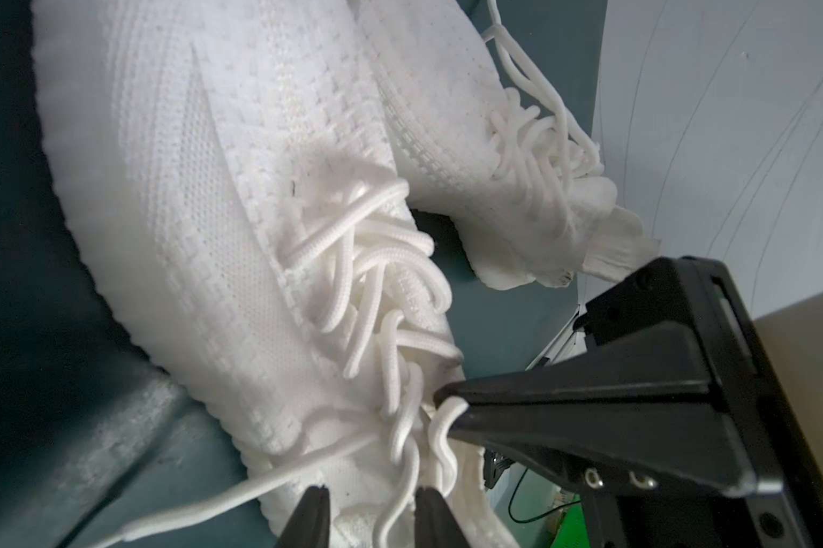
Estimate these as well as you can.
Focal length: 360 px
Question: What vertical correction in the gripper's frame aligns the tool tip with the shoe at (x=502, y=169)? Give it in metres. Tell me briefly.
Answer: Move the gripper 0.065 m up.

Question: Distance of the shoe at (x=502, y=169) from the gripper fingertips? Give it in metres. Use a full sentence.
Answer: Distance from the claw tips to the shoe at (x=502, y=169) is estimated at 0.146 m.

